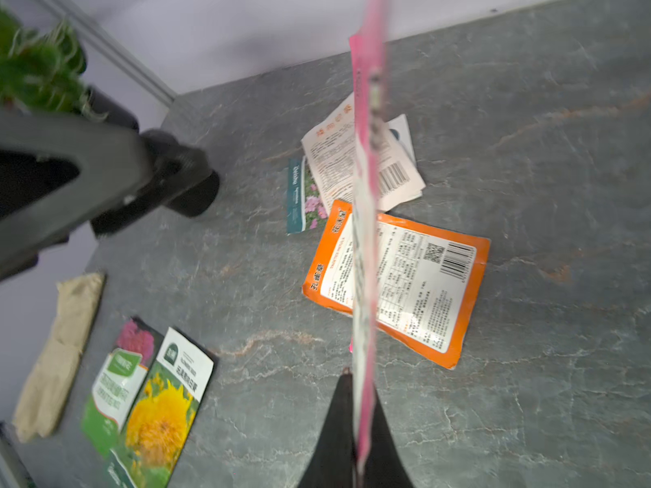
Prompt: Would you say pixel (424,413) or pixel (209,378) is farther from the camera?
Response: pixel (209,378)

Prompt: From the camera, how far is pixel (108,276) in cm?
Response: about 54 centimeters

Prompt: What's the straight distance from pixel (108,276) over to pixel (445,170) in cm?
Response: about 60 centimeters

